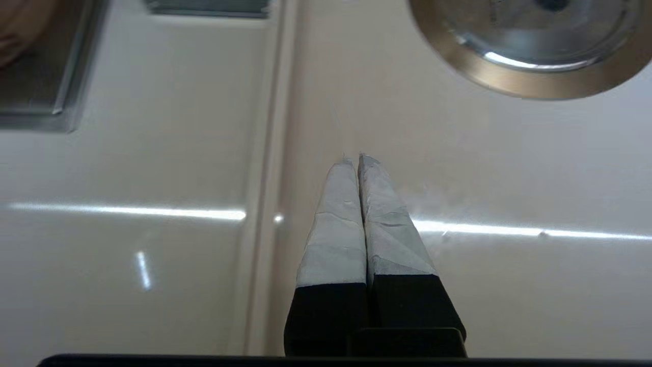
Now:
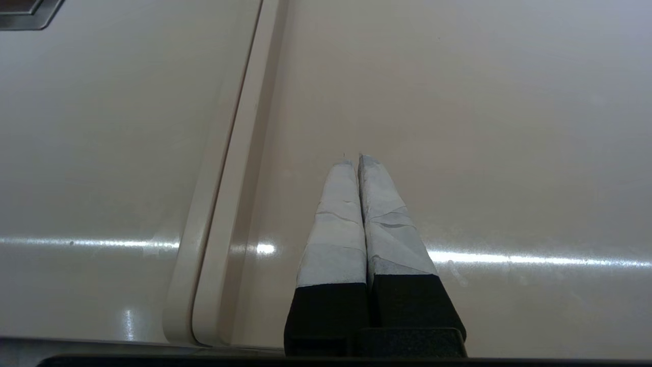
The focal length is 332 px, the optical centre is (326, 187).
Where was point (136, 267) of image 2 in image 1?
out of view
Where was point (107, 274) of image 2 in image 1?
out of view
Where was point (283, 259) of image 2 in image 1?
out of view
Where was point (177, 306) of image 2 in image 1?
out of view
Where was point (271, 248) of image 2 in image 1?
out of view
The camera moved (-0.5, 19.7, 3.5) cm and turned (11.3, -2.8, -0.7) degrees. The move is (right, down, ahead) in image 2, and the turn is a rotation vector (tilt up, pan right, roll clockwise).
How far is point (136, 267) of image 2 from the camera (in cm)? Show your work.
In image 1: out of view, so can't triangulate
Depth ≈ 21.7 cm
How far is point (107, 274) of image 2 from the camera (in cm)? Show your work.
In image 1: out of view, so can't triangulate
Depth ≈ 21.6 cm
